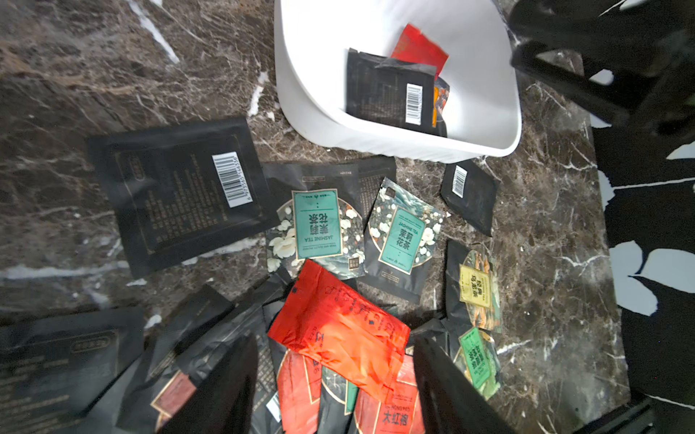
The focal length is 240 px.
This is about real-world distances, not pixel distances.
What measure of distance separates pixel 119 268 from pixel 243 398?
0.395ft

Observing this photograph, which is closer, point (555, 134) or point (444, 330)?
point (444, 330)

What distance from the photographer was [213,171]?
0.163m

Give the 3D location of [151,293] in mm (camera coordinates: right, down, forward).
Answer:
(-111, 45, 142)

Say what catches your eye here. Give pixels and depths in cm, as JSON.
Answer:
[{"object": "black foil sachets", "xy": [56, 368], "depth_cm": 11.7}]

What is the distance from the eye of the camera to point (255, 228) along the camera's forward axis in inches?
6.77

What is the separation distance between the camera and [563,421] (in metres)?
0.325

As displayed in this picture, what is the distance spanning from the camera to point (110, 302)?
13.4cm

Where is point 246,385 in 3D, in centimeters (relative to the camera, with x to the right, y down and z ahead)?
(-2.8, 4.8, 7.2)

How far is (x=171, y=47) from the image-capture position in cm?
16.4

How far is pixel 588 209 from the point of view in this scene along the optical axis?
0.456 metres

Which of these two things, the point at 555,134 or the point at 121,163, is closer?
the point at 121,163

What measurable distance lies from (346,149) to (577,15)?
0.149m

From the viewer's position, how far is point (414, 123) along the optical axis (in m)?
0.222

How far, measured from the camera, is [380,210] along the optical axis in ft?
0.722

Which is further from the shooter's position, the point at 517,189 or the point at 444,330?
the point at 517,189

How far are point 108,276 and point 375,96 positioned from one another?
0.216 m

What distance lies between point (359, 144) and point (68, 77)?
17.8 centimetres
